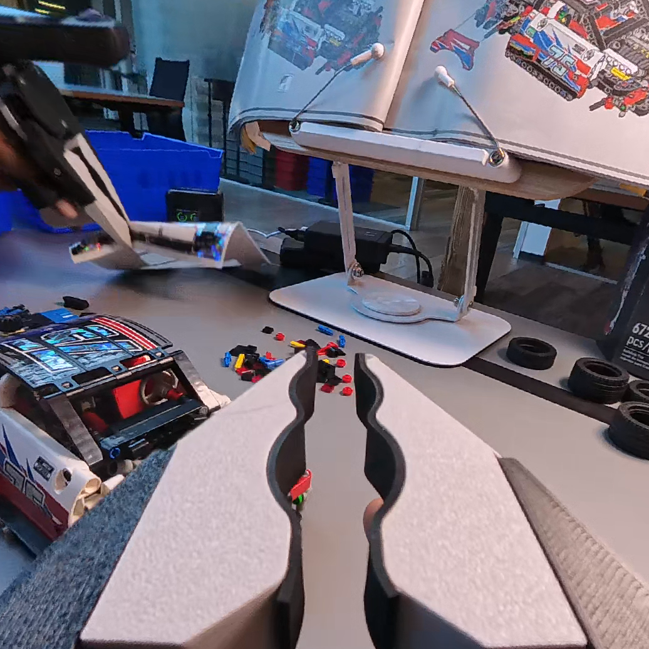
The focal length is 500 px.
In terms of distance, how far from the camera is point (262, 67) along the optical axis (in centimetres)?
52.8

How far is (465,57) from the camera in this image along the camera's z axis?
0.419 meters

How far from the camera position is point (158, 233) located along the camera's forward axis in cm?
50.3

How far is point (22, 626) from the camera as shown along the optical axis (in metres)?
0.061
